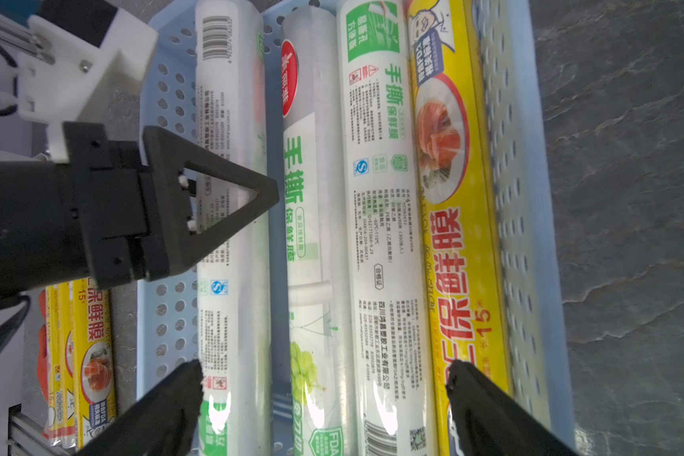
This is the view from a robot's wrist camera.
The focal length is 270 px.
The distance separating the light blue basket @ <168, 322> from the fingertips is 6.9 inches.
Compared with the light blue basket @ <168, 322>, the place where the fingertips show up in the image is lower.
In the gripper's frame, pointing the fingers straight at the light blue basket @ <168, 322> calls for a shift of 5.0 inches left and 2.9 inches down.
